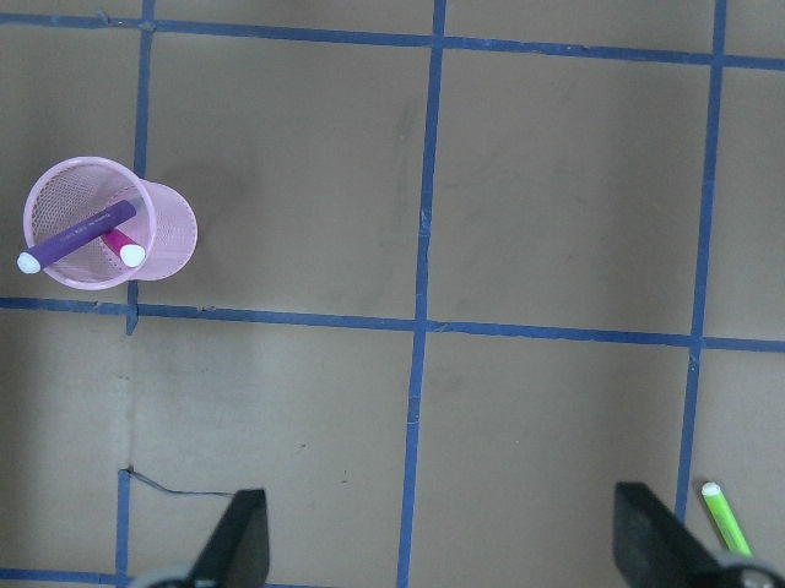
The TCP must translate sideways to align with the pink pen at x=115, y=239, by 21.2 cm left.
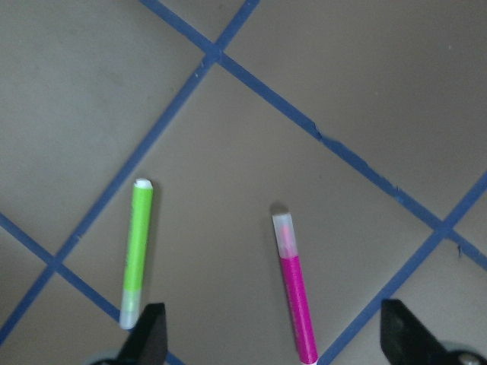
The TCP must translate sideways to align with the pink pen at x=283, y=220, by 2.0 cm right.
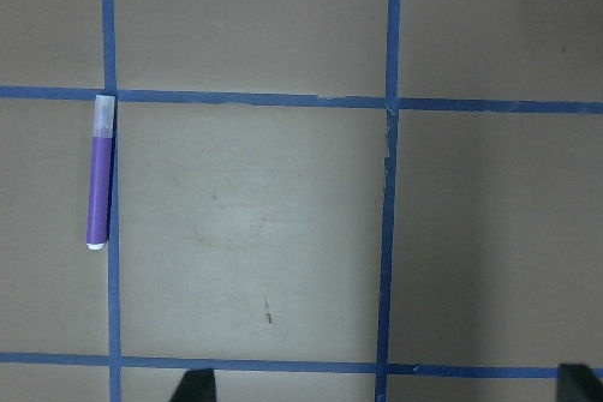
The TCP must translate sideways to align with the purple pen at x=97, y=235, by 22.4 cm left.
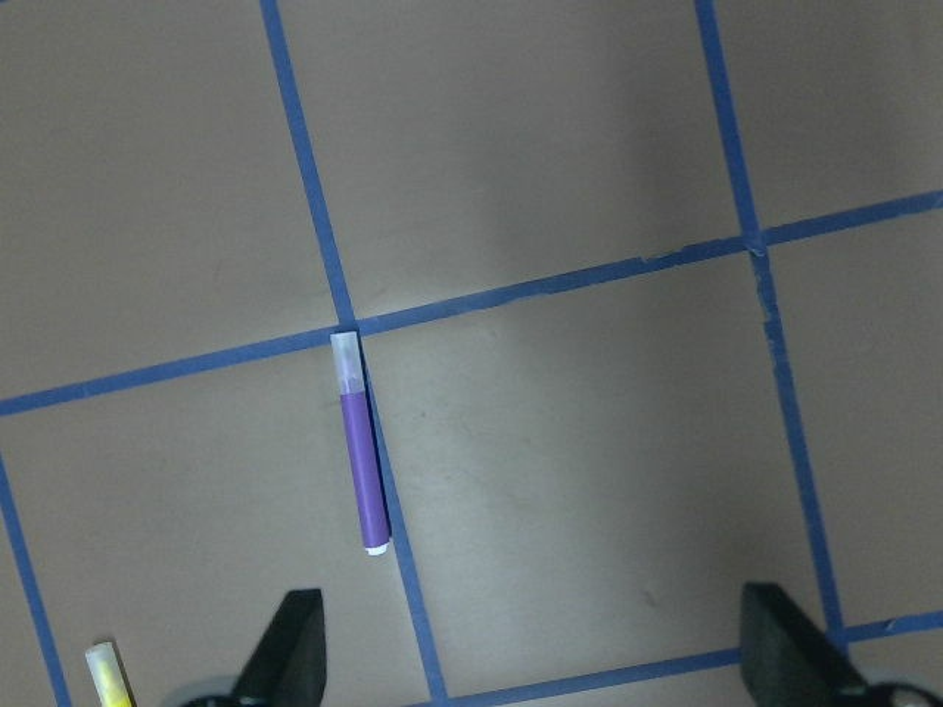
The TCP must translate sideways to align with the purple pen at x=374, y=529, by 7.4 cm left.
